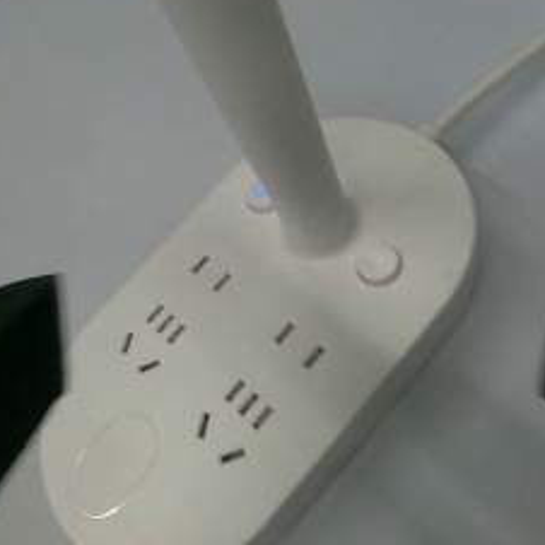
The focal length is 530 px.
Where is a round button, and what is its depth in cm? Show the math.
Location: (379, 261)
Edge pixels: (360, 275), (399, 256)
Size in the image = sqrt((399 - 360)**2 + (275 - 256)**2) = 43 px
True size ~ 1.4 cm
Distance from the camera = focal length * true size / size in the image = 530 * 1.4 / 43 = 17.3 cm
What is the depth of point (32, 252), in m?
0.272
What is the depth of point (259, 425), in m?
0.159
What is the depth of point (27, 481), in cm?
21.3
